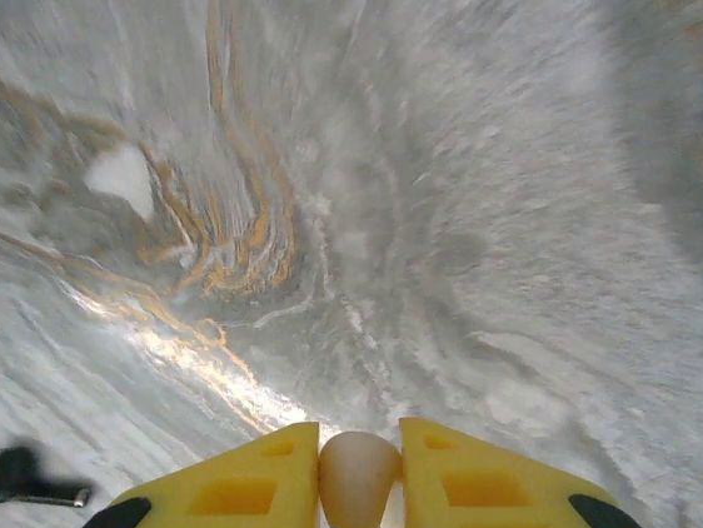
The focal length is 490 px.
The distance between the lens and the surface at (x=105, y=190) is 5.5 inches.
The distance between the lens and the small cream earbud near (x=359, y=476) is 3.3 inches.
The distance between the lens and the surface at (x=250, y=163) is 5.3 inches.
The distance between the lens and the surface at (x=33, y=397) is 6.1 inches.
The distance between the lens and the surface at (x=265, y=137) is 5.2 inches.
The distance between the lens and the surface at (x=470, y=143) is 5.1 inches.
